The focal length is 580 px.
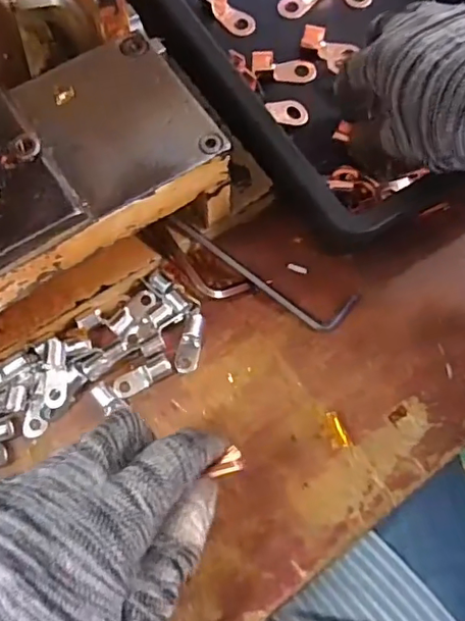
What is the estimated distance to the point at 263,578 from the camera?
0.921 ft

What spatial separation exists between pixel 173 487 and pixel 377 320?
0.173m

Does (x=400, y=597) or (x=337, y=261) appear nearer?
(x=337, y=261)

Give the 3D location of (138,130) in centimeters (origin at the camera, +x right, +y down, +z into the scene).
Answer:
(-4.4, -8.4, 26.7)

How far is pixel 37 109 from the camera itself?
0.870ft

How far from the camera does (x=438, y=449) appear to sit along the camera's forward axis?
0.303 metres

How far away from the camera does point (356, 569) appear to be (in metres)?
0.463

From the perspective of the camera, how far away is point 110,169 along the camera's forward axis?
10.24 inches

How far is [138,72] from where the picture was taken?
277 millimetres

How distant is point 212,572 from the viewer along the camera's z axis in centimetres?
28.1

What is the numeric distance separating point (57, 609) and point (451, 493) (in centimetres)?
41.7

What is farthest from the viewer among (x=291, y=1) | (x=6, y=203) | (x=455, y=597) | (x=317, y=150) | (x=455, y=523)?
(x=455, y=523)

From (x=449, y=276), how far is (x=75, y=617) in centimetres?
25.9

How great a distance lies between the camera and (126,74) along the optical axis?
277 millimetres

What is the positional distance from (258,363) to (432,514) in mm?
262

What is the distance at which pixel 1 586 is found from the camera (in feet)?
0.577

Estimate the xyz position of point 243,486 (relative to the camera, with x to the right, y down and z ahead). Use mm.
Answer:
(5, 89, 295)

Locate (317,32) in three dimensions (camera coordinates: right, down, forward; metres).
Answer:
(0.056, -0.185, 0.380)

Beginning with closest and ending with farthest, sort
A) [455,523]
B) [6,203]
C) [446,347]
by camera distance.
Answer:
[6,203] < [446,347] < [455,523]

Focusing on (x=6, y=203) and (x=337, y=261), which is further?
(x=337, y=261)

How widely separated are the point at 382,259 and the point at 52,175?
0.187 m

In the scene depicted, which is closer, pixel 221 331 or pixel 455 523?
pixel 221 331

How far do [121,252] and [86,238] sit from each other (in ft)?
0.204
